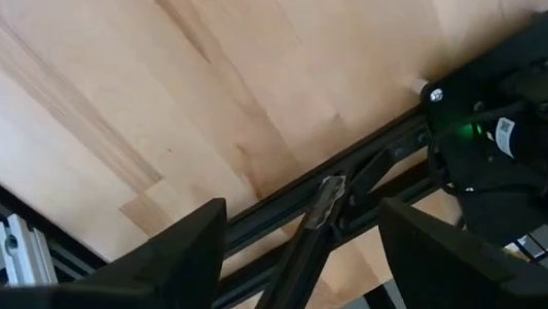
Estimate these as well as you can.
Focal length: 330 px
<question>Guess how far pixel (198, 57) is from the lens. Roughly is fine. Use a full sentence.</question>
<answer>The estimated depth of pixel (198, 57) from the camera is 22 cm.</answer>
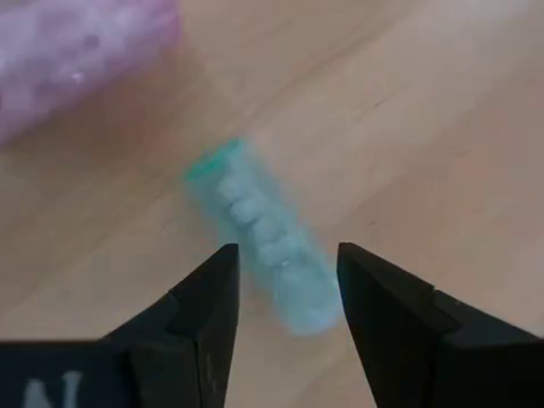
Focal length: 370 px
<question>Guess how far pixel (338, 168) is from the lens. Roughly is fine. Use a full sentence.</question>
<answer>The estimated depth of pixel (338, 168) from the camera is 14 cm.</answer>
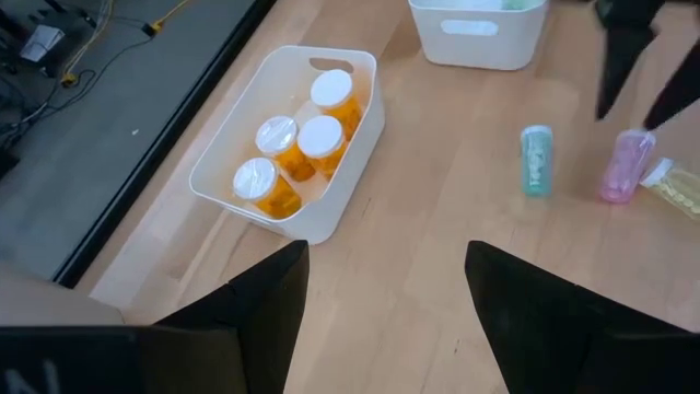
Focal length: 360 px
<question>Guess how far pixel (641, 43) is from the lens. Roughly is fine. Use a full sentence.</question>
<answer>The estimated depth of pixel (641, 43) from the camera is 23 cm.</answer>
